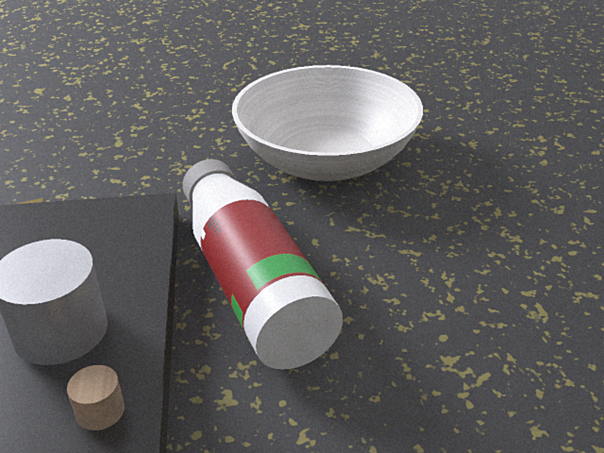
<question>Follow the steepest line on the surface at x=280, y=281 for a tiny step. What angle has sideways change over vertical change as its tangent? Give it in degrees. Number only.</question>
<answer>82</answer>
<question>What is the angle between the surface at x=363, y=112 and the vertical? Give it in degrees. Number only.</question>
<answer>44</answer>
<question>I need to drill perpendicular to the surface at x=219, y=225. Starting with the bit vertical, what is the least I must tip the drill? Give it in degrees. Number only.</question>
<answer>38</answer>
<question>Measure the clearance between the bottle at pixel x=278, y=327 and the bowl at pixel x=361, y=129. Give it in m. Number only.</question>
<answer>0.022</answer>
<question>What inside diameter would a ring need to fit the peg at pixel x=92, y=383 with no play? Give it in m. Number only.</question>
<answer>0.019</answer>
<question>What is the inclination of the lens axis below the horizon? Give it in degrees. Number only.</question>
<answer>37</answer>
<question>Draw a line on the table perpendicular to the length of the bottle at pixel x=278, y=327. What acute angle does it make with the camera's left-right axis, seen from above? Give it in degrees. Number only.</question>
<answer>23</answer>
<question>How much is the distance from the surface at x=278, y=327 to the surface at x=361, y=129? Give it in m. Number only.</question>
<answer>0.219</answer>
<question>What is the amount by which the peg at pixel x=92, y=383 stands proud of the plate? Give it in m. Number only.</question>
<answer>0.016</answer>
